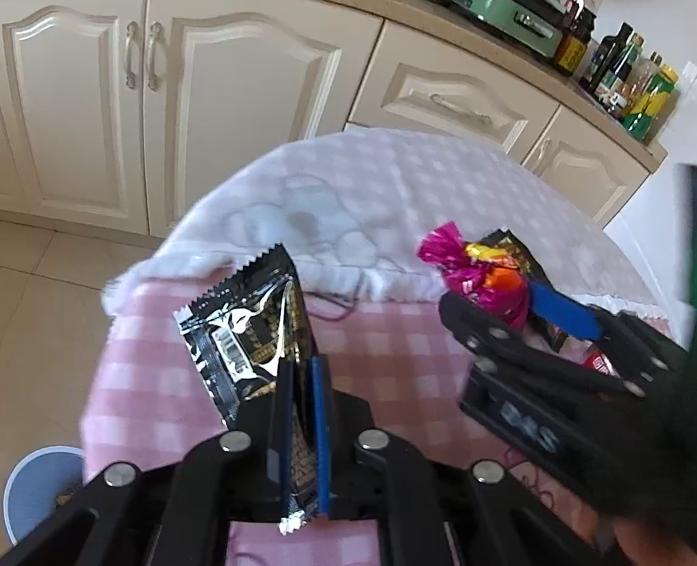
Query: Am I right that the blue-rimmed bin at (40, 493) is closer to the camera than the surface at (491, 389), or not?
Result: No
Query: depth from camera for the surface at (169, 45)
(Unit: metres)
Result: 0.496
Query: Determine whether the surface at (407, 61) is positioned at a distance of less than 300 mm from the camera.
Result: No
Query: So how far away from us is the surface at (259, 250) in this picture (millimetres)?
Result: 189
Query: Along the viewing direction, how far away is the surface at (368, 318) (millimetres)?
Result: 190
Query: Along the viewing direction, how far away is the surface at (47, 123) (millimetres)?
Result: 568
